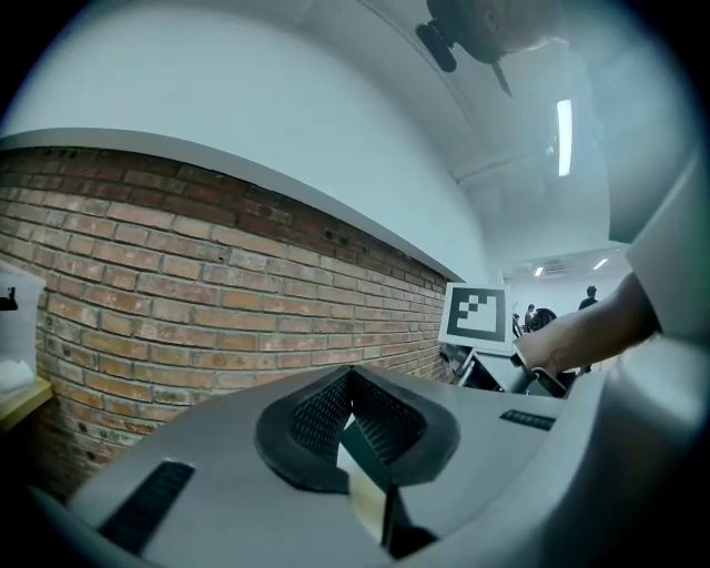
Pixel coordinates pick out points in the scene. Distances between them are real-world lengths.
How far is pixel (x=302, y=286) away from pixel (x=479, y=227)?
As the crow flies, pixel (x=302, y=286) to pixel (x=479, y=227) is 121.8 inches.
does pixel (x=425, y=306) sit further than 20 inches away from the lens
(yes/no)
Yes
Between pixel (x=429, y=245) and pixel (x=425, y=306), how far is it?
In the real scene, pixel (x=425, y=306) and pixel (x=429, y=245) are separated by 16.5 inches, point to point.
